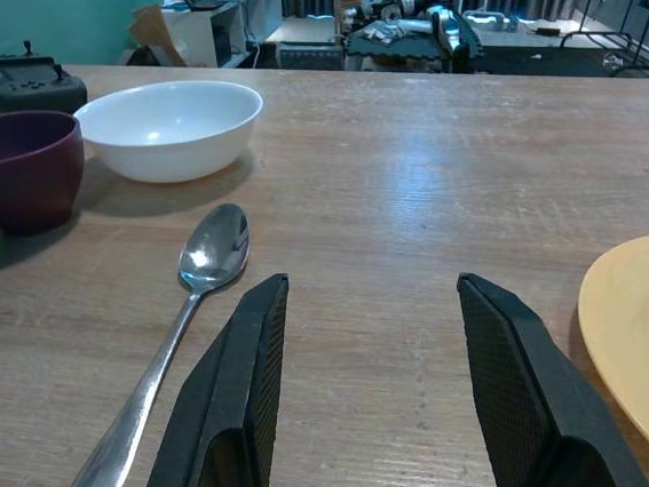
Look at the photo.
Query: camera to the spot at pixel (89, 326) distance pls
Result: 0.230 m
Query: distance from the spot at pixel (497, 482) to the spot at pixel (89, 326)?
Result: 0.210 m
Query: I want to know how far the spot at pixel (604, 118) is from the camera.
Result: 0.452 m
Query: Between the spot at pixel (127, 327) and the spot at pixel (171, 385), how far is it?
Result: 0.047 m
Query: What's the distance from my viewpoint to the spot at pixel (497, 482)?
Result: 0.082 m
Query: what is distance of the spot at pixel (634, 239) to the camera
Result: 0.277 m
Query: What's the range from the camera to the spot at pixel (214, 140)?
Result: 0.327 m
Query: What's the camera's distance to the spot at pixel (127, 327)?
Result: 0.229 m
